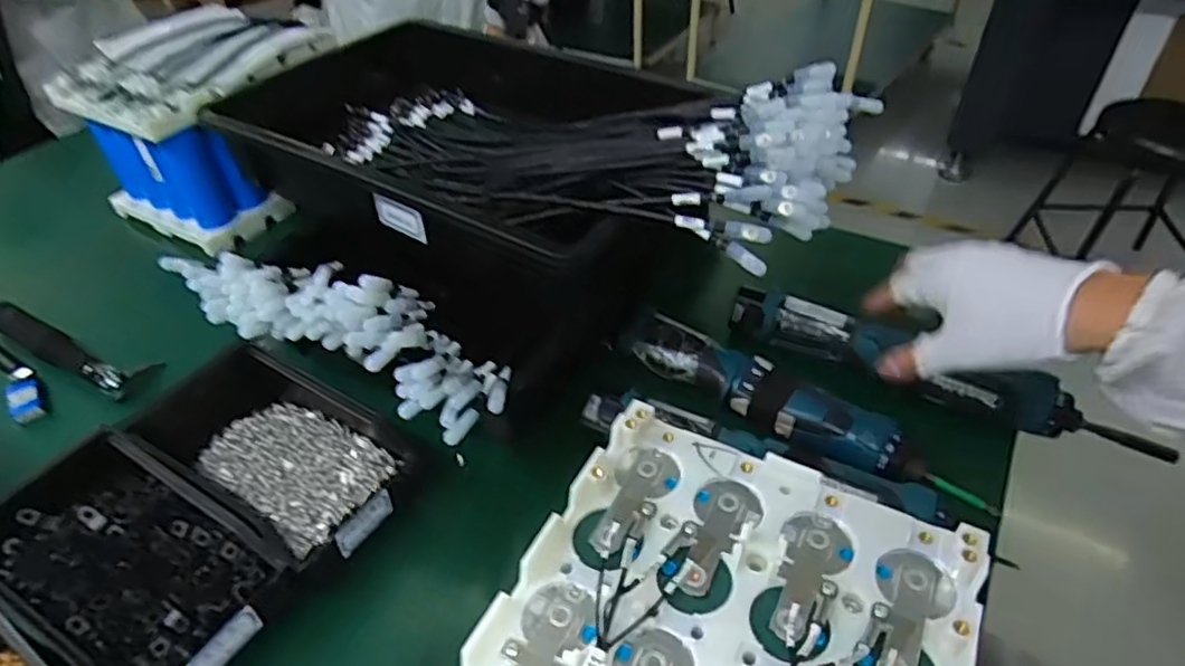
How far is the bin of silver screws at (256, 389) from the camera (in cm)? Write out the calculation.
Endpoints: (127, 426), (422, 472)
Real size ≈ 20.8 cm
Size in pixels = √((422 − 127)² + (472 − 426)²) = 299 px
Focal length ≈ 700 px
Depth = focal length × real size ÷ size in pixels = 700 × 20.8 ÷ 299 = 48.7 cm
